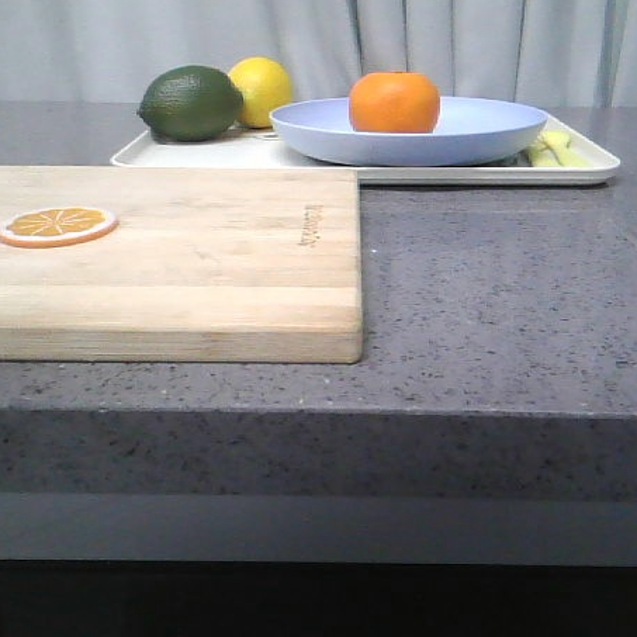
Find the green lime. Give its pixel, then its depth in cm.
(197, 101), 59.0 cm
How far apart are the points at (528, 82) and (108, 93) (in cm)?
50.4
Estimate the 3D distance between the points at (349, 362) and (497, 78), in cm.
63.9
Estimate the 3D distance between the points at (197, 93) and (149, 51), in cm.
29.4
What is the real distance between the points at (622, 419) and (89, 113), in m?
0.786
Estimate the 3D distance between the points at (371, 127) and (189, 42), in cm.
37.7
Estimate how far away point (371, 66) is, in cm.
81.4
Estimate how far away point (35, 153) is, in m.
0.864
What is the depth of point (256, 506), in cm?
28.6
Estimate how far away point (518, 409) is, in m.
0.245
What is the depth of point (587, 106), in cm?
83.7
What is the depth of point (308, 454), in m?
0.252
